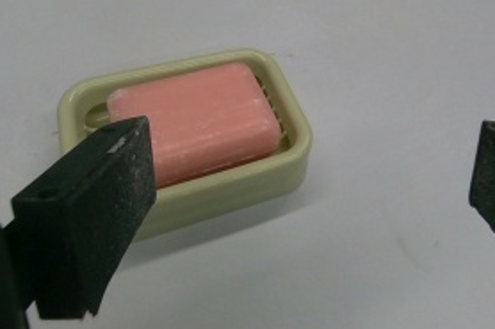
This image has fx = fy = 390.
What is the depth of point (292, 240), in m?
0.201
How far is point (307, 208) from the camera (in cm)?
21.3
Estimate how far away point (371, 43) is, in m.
0.298
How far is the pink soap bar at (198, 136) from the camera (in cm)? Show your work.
True size: about 5.2 cm
Opposite edges: (181, 75), (209, 172)
Size in the image = sqrt((209 - 181)^2 + (172 - 75)^2) = 101 px
Distance from the camera = focal length * true size / size in the image = 390 * 5.2 / 101 = 20.1 cm
